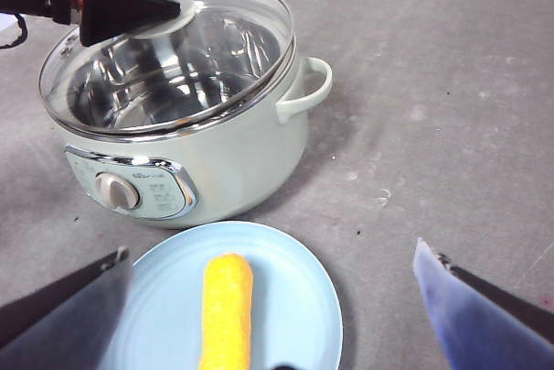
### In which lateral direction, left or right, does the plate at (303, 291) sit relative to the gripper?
right

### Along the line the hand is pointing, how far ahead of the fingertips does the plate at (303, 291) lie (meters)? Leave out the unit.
0.181

